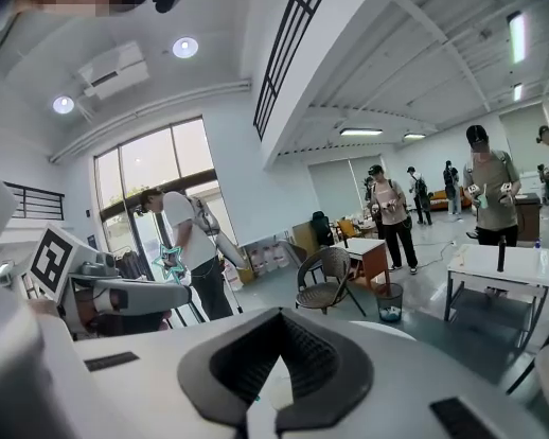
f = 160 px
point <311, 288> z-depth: 1.35 m
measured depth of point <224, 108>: 4.09 m
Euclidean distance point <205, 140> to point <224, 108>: 1.09 m
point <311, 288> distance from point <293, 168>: 3.75 m
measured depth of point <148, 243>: 3.69 m
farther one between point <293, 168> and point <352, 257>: point <293, 168>
